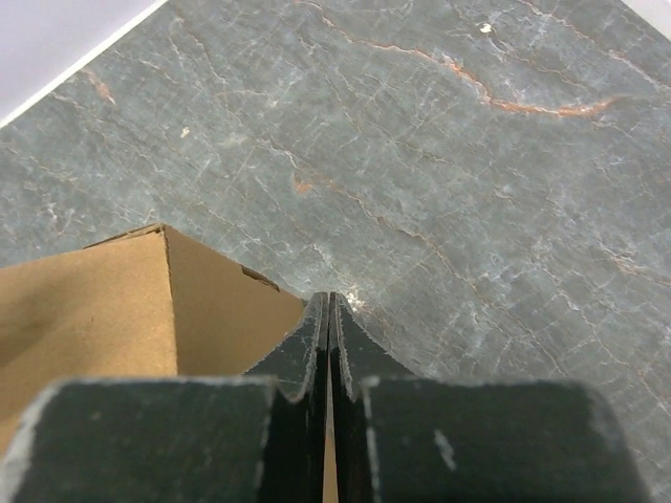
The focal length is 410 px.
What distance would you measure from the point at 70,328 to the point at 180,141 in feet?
0.884

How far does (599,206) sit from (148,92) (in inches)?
15.23

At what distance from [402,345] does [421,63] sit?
216mm

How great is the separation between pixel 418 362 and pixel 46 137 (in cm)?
41.3

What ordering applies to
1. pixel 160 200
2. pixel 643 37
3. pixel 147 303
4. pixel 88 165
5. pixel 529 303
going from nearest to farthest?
pixel 147 303 < pixel 529 303 < pixel 643 37 < pixel 160 200 < pixel 88 165

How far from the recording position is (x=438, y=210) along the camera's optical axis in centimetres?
28.9

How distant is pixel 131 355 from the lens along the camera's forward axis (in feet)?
0.393

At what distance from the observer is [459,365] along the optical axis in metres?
0.262

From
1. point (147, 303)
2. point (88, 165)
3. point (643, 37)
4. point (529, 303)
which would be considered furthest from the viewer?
point (88, 165)

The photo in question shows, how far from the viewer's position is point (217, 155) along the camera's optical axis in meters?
0.347

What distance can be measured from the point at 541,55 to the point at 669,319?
197 millimetres

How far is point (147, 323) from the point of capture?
12.1 cm

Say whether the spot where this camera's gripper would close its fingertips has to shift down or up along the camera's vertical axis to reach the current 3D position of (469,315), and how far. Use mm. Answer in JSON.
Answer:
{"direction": "down", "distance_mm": 24}

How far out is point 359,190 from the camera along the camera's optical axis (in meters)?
0.307

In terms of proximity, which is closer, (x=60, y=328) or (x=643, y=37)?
(x=60, y=328)

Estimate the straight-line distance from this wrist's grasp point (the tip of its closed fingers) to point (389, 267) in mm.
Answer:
145

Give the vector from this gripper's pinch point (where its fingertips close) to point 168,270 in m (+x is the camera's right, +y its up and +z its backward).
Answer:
(-0.048, 0.013, 0.026)

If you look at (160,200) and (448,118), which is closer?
(448,118)

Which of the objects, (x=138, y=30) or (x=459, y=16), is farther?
(x=138, y=30)

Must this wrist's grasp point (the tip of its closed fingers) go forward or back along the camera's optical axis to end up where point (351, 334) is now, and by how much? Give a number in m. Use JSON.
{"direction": "back", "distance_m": 0.046}

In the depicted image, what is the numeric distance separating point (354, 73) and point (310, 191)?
10.5 centimetres

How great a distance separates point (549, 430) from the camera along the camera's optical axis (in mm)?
31

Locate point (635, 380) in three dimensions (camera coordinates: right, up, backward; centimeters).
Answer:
(17.6, -7.5, -23.6)

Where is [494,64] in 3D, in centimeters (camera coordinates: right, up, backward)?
(12.0, 14.0, -30.3)

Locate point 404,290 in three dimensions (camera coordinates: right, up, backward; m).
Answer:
(0.048, -0.027, -0.282)

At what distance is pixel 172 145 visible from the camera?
1.188 ft

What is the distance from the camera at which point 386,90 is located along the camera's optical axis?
0.321 m
